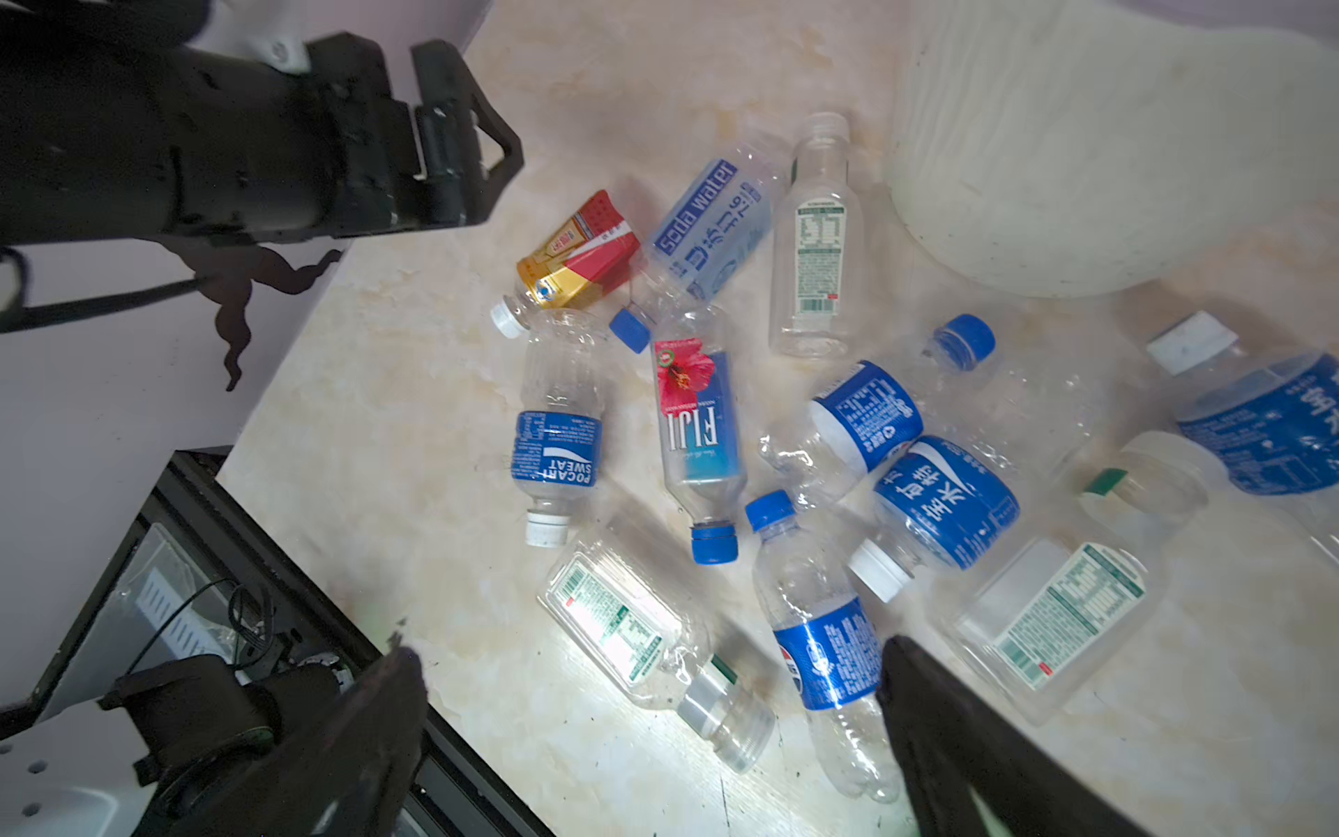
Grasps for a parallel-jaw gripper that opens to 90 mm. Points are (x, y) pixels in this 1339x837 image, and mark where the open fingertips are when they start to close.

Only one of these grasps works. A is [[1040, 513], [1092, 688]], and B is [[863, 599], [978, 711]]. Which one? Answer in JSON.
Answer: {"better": "A", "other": "slips"}

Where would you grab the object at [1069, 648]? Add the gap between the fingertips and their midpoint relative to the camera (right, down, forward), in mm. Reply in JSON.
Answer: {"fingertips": [[1045, 517], [1084, 695]], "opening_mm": 87, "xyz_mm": [230, 107, 260]}

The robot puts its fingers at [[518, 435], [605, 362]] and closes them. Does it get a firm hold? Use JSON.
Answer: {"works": false, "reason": "slips"}

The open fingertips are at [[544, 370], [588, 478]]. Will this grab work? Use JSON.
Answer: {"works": false, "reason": "too_narrow"}

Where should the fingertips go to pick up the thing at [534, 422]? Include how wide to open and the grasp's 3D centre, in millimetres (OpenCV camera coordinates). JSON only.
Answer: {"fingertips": [[513, 425], [621, 419]], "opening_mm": 89, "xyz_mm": [-64, 18, 357]}

